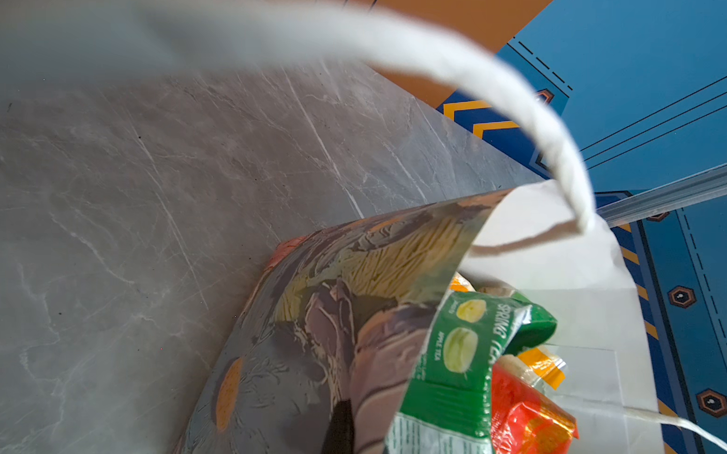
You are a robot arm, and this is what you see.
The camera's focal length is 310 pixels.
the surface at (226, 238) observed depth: 32.6 centimeters
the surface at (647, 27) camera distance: 48.7 centimeters
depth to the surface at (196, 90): 36.1 centimeters
